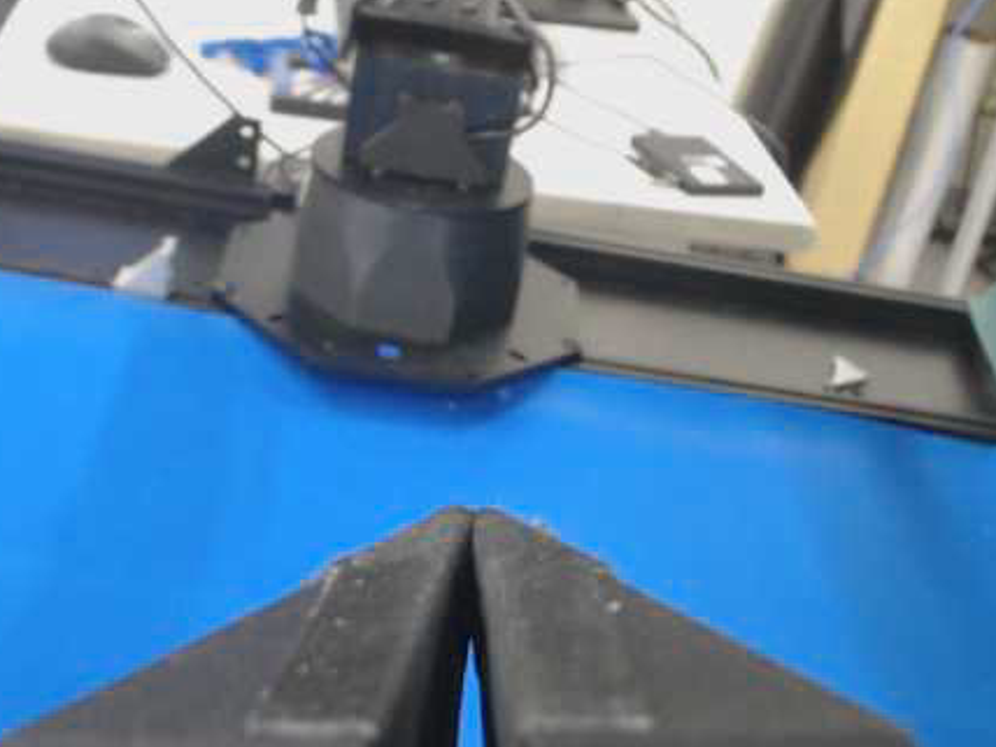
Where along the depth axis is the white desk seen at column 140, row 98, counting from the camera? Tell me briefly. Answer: The depth is 1031 millimetres.
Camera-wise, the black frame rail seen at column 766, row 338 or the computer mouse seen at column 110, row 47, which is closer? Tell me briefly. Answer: I'd say the black frame rail.
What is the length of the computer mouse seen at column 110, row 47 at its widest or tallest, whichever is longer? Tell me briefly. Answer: Approximately 80 millimetres.
